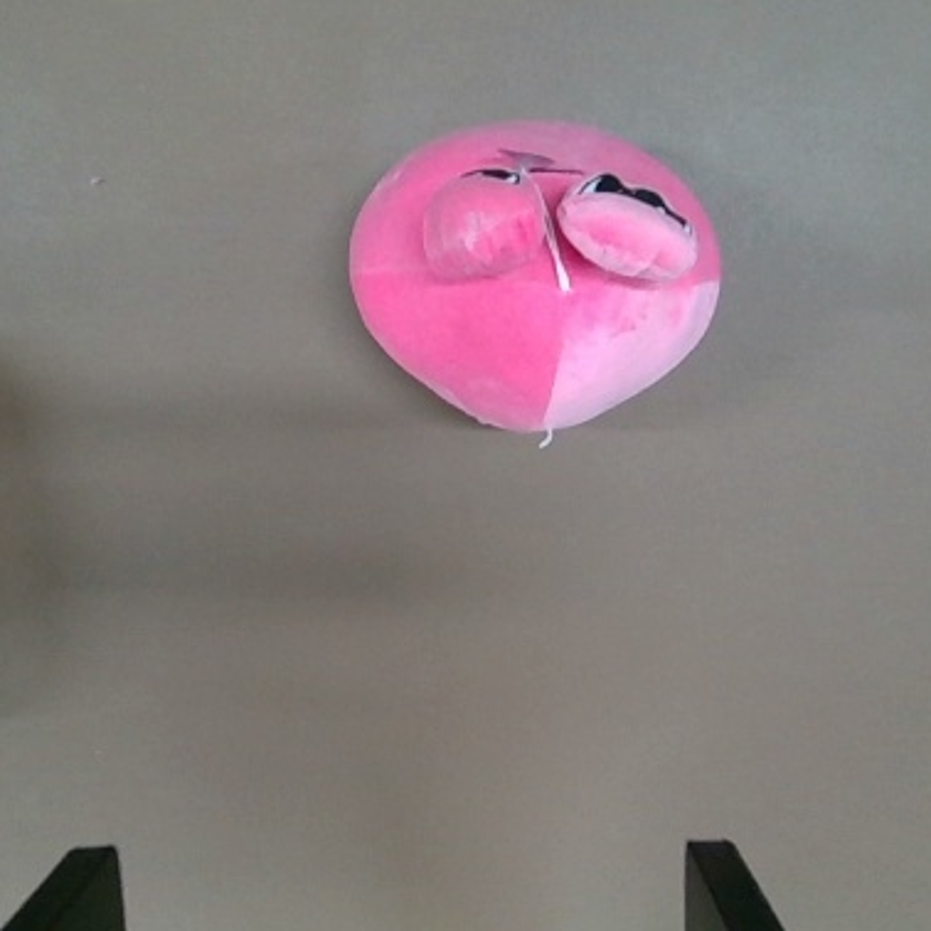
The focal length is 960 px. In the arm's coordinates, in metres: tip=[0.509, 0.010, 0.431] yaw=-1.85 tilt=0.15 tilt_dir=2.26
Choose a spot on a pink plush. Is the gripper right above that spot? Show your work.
Pink plush: at (530, 262)
Going straight down, the gripper lands at: (503, 441)
Gap right in the picture ≈ 0.018 m
Gap up in the picture ≈ 0.103 m
Picture right, in the arm's axes = (cos(yaw), sin(yaw)) = (cos(-1.85), sin(-1.85)) = (-0.276, -0.961)
Picture up, in the arm's axes = (-sin(yaw), cos(yaw)) = (0.961, -0.276)
Move = gap right × picture right + gap up × picture up = 0.018 × (-0.276, -0.961) + 0.103 × (0.961, -0.276) = (0.094, -0.046) m
New position = tip + move = (0.509, 0.010) + (0.094, -0.046) = (0.603, -0.036) m
Length of the move = √(0.094² + (-0.046)²) = 0.105 m
Lined up (within 0.02 m)? 0.105 ≥ 0.02, so no
